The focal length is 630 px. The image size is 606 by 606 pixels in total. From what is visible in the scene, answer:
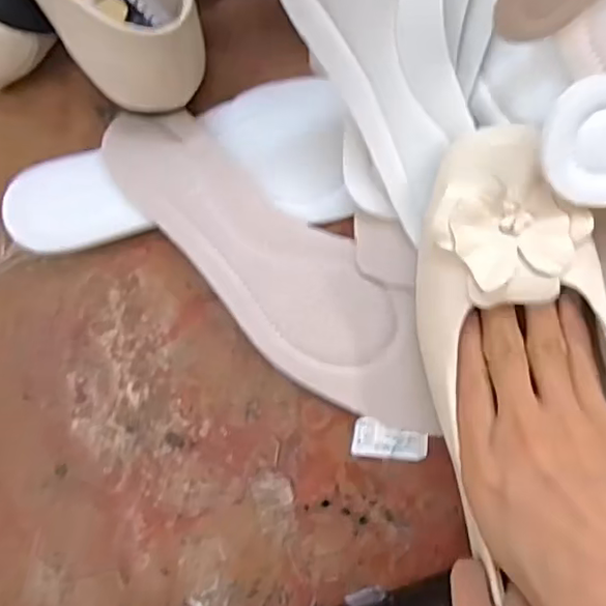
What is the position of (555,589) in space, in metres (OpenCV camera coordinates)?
(0.096, 0.105, 0.239)

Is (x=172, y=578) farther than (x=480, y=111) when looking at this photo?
Yes

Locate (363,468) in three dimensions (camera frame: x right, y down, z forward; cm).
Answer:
(3.5, 8.6, 35.0)

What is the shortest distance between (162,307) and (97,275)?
46 millimetres

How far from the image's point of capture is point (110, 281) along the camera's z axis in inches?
15.34

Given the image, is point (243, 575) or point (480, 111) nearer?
point (480, 111)

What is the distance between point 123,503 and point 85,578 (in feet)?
0.149

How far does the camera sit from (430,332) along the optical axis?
0.997 feet

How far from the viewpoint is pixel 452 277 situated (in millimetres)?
283

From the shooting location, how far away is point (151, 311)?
383mm

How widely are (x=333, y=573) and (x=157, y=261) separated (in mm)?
196

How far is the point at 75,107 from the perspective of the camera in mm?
394

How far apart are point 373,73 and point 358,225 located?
0.280 feet

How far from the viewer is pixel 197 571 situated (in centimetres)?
37.8

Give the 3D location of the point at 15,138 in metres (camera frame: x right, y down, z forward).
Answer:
(-0.172, -0.104, 0.402)

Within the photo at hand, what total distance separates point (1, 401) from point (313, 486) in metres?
0.193

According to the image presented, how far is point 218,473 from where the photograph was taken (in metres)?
0.372

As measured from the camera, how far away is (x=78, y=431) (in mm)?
395

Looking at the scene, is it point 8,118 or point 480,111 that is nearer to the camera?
point 480,111

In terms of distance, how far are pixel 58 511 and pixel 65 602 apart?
4.9cm

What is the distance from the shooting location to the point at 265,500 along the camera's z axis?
364 millimetres
